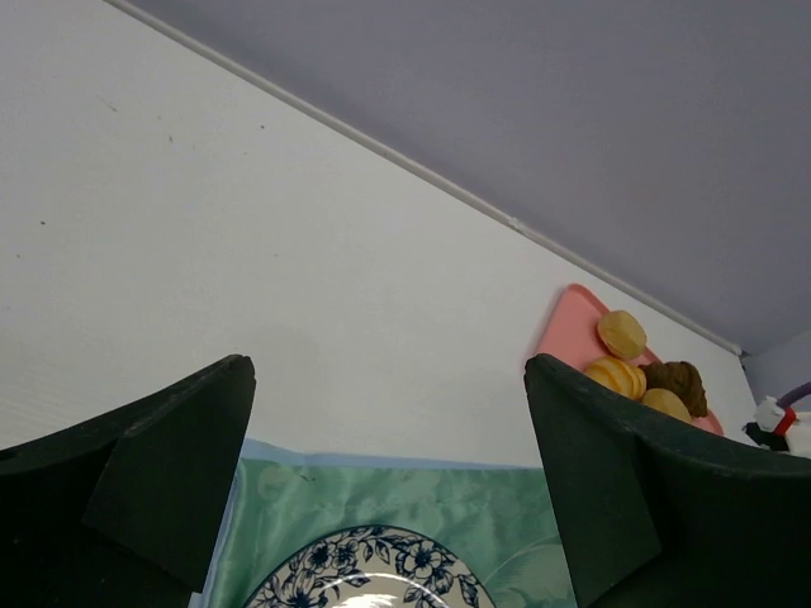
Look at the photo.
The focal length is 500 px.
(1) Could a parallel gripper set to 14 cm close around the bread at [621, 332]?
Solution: Yes
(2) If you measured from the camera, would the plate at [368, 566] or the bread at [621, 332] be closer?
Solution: plate
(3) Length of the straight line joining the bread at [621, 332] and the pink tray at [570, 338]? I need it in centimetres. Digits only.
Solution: 6.9
